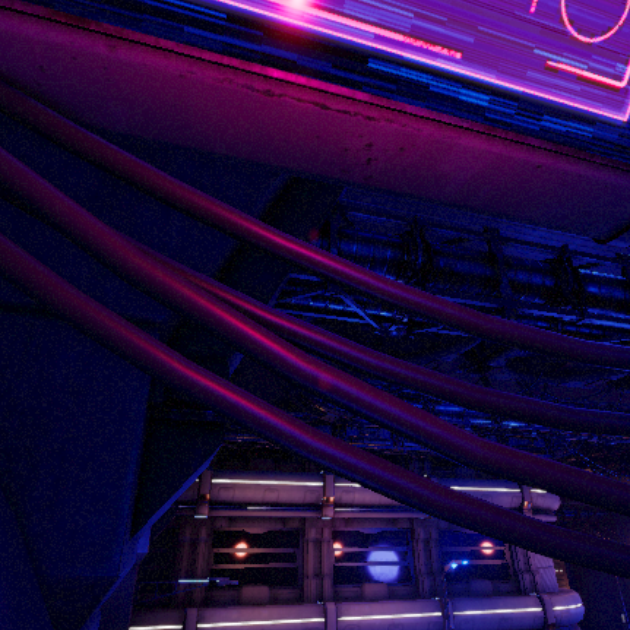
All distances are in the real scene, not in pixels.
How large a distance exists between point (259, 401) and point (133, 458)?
7.32 ft

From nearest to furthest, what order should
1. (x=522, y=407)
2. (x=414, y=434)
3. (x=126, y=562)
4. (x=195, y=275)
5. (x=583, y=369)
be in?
1. (x=414, y=434)
2. (x=195, y=275)
3. (x=522, y=407)
4. (x=126, y=562)
5. (x=583, y=369)

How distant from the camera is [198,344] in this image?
15.0ft

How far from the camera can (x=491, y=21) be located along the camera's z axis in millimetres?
2030

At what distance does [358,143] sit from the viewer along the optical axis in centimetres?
215

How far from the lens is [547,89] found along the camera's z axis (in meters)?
2.19

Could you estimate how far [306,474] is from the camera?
784 inches

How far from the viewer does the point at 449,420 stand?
48.5 feet

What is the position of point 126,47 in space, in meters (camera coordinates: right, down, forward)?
(-0.72, -1.02, 1.75)

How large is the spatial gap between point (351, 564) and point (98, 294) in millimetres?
19610

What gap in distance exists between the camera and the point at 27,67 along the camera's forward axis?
180cm

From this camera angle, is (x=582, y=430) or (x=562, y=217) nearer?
(x=582, y=430)

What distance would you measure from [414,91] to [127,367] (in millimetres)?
2829

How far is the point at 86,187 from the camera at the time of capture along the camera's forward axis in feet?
13.7

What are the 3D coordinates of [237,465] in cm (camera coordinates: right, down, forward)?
(-328, 636, 2016)

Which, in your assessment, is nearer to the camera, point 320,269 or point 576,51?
point 320,269

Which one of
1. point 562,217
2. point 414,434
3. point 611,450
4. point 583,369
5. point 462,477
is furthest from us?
point 611,450

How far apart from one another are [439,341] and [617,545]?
38.9 feet

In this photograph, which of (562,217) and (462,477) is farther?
(462,477)

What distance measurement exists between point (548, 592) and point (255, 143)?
2632 cm

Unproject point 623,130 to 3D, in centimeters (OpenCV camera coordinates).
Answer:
(158, -94, 234)

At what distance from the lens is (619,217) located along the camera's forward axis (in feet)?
8.67

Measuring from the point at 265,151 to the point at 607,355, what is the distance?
6.06 feet
